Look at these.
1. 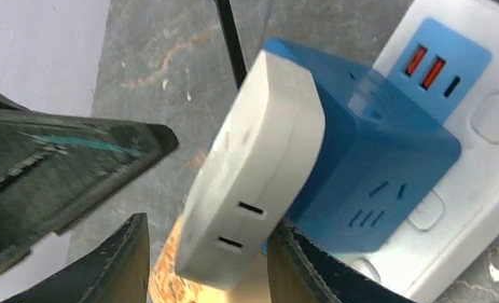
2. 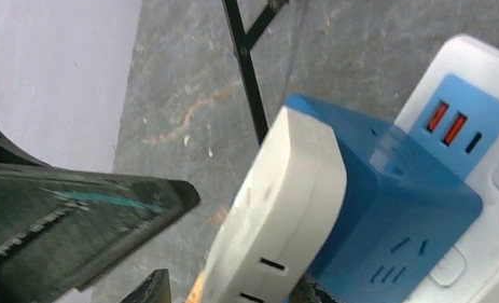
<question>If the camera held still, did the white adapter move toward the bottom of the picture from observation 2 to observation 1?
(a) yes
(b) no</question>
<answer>(b)</answer>
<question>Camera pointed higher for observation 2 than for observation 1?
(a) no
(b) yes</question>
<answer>(b)</answer>
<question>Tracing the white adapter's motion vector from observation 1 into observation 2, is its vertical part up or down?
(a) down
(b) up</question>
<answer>(a)</answer>
